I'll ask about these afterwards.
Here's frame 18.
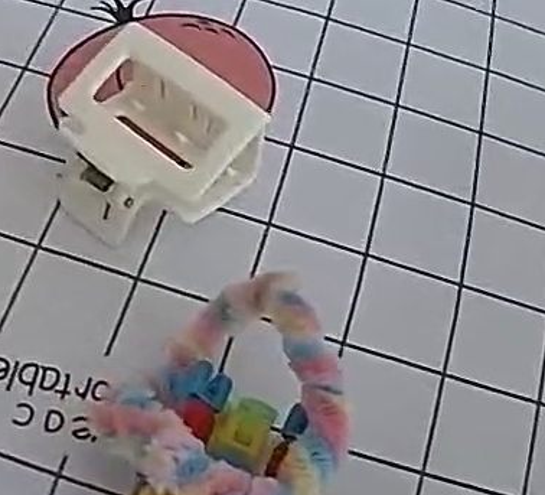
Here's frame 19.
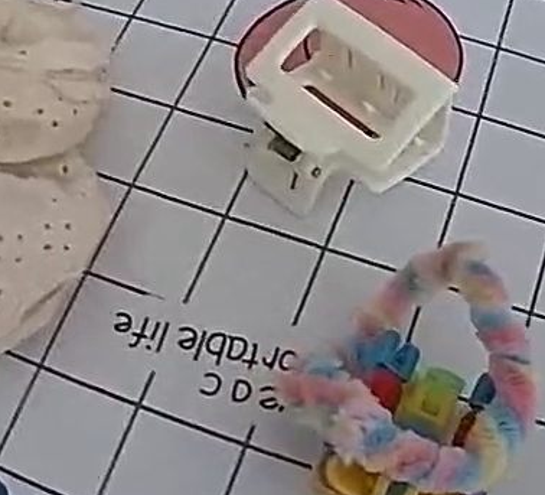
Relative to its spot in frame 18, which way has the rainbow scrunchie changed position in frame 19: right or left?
right
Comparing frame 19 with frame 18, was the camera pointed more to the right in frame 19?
no
